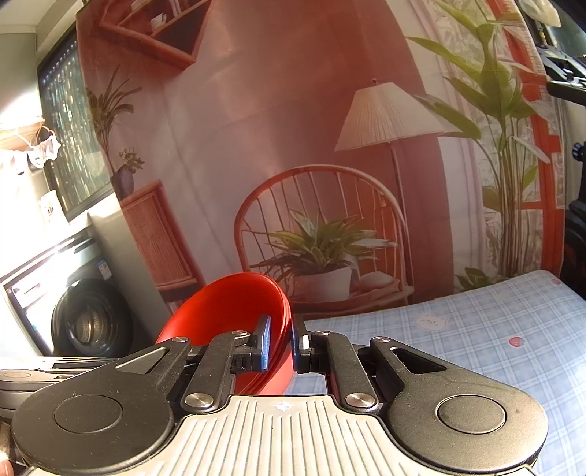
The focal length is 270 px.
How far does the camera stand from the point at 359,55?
0.432m

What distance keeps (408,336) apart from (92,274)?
1.457 meters

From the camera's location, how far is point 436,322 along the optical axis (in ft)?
1.476

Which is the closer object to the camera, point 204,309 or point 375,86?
point 204,309

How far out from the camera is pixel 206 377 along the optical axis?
2.60 inches

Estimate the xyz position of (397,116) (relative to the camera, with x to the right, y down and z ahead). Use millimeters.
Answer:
(233, -285, 474)

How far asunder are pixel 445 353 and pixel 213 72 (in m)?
0.730

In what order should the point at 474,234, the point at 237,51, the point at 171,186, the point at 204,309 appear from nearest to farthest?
the point at 204,309 → the point at 237,51 → the point at 474,234 → the point at 171,186

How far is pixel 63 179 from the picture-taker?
4.913 ft

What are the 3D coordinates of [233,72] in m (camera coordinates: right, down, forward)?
(-0.109, -0.405, 0.499)

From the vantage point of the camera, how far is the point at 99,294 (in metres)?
1.196

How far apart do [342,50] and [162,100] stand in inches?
17.29

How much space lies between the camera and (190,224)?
685mm

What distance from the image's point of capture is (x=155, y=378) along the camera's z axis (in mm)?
62

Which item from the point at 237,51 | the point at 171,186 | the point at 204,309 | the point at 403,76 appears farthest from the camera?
the point at 171,186

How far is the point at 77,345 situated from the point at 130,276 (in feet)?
1.607

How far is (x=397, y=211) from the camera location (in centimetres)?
56.3

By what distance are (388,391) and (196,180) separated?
650 mm

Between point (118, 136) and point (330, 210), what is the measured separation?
618 millimetres

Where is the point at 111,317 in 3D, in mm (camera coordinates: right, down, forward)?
(-931, 333, 1252)

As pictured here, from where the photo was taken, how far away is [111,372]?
6.0cm

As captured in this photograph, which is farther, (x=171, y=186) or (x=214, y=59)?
(x=171, y=186)

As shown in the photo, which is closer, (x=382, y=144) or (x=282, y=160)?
(x=382, y=144)
